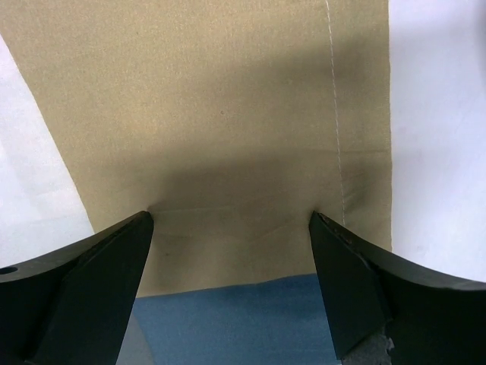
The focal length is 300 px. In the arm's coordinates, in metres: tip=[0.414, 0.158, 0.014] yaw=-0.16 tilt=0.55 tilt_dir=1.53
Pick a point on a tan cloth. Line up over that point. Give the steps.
Tan cloth: pixel (190, 110)
Going straight down, the gripper lands at: (230, 220)
Offset right in the picture: about -0.017 m
Offset up in the picture: about 0.054 m
Picture right, in the arm's axes = (cos(yaw), sin(yaw)) = (cos(-0.16), sin(-0.16)) = (0.987, -0.159)
Picture up, in the arm's axes = (-sin(yaw), cos(yaw)) = (0.159, 0.987)
Move = offset right * picture right + offset up * picture up = -0.017 * (0.987, -0.159) + 0.054 * (0.159, 0.987) = (-0.008, 0.056) m
Target = tip + move = (0.414, 0.158) + (-0.008, 0.056) = (0.406, 0.214) m
Distance to move = sqrt((-0.008)^2 + 0.056^2) = 0.057 m
Lined up before moving (within 0.02 m)? 0.057 >= 0.02, so no
